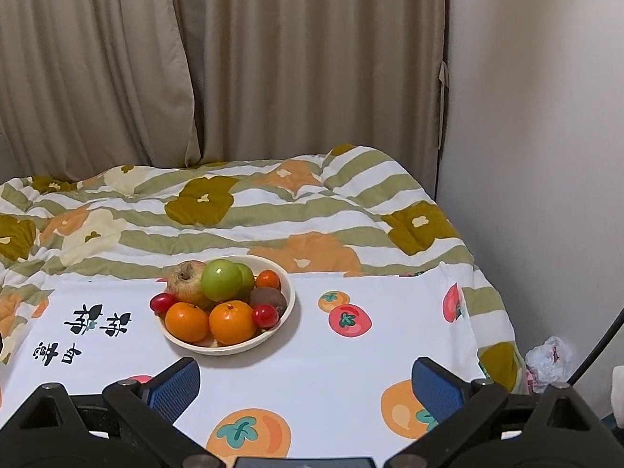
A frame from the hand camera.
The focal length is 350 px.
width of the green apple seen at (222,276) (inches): 2.1
